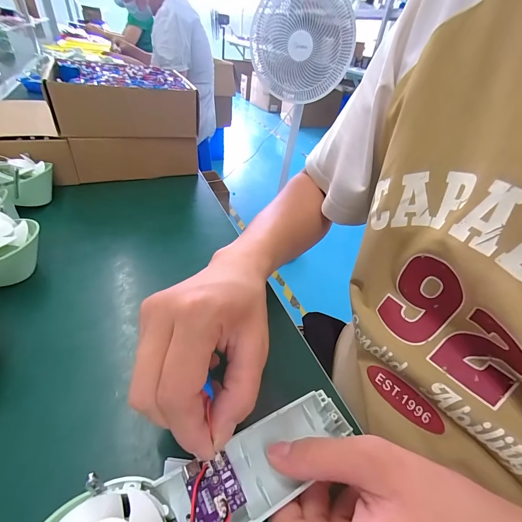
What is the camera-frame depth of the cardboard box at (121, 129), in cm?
48.9
